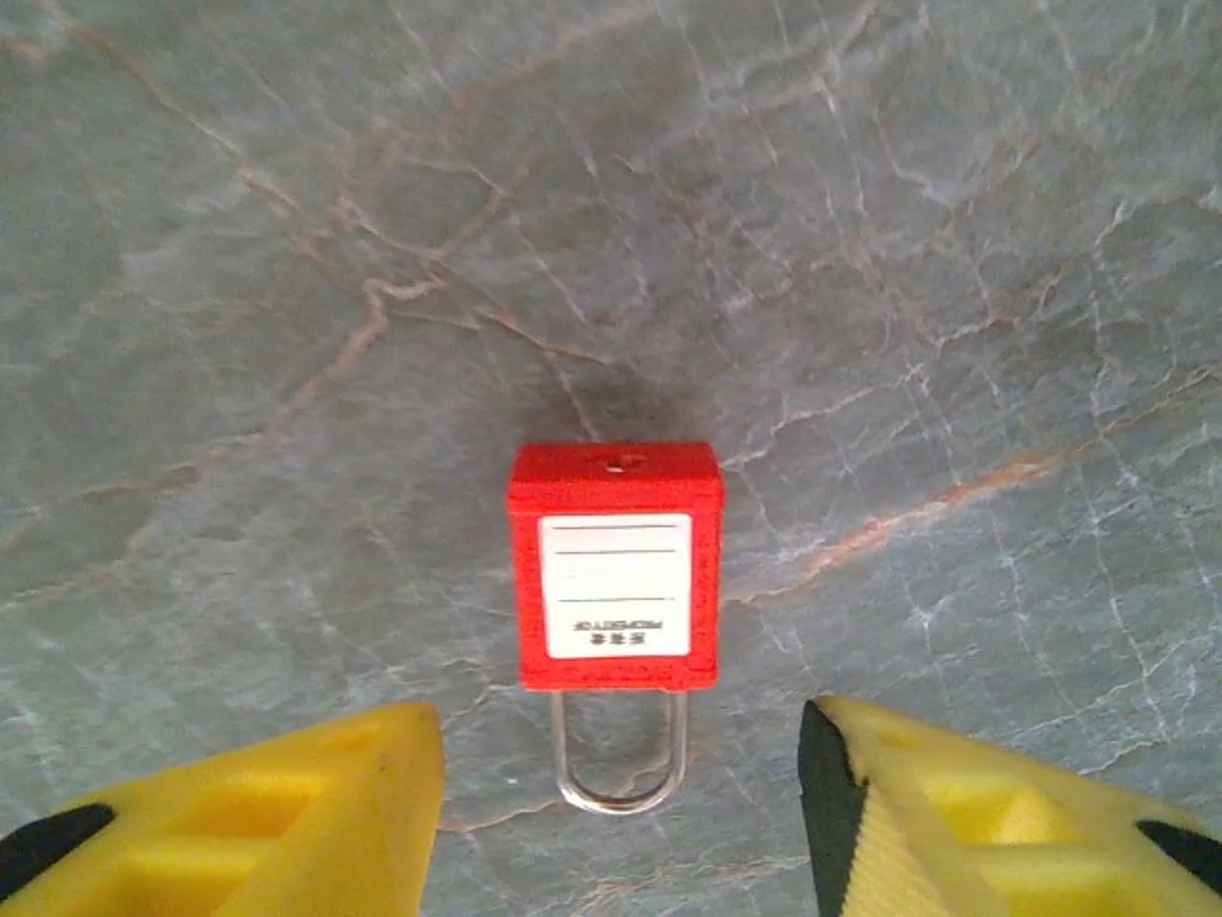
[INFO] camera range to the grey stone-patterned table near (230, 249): 137 millimeters
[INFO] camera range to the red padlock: 139 millimeters
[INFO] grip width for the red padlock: 37 millimeters
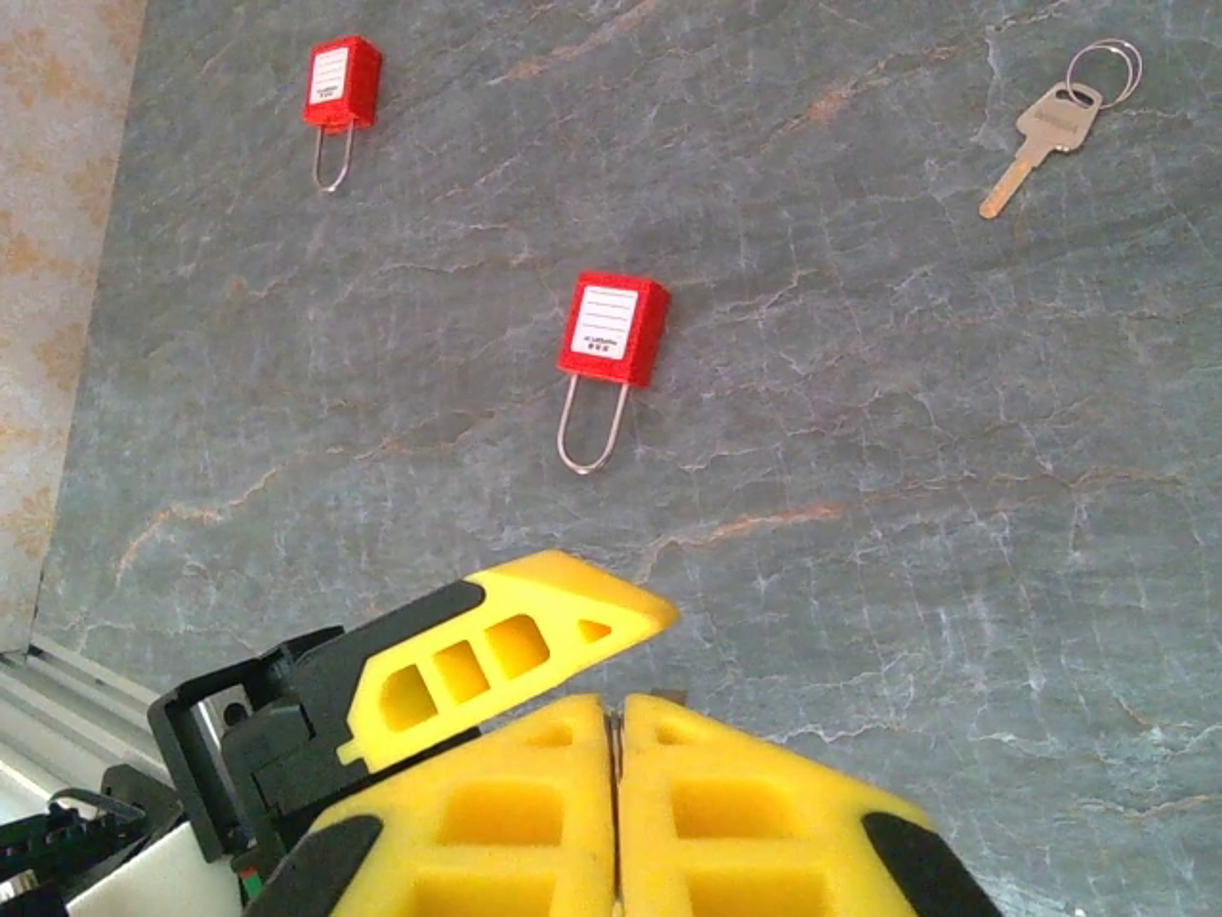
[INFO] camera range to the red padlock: 321 millimeters
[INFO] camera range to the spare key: 265 millimeters
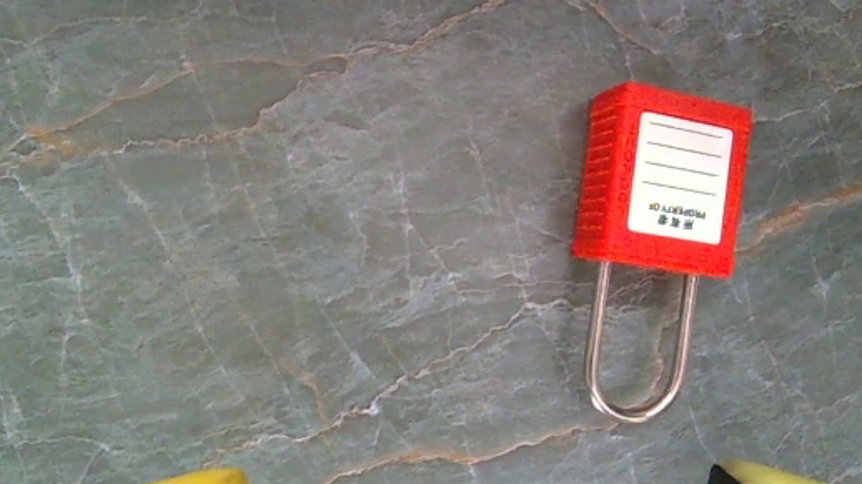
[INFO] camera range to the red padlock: 164 millimeters
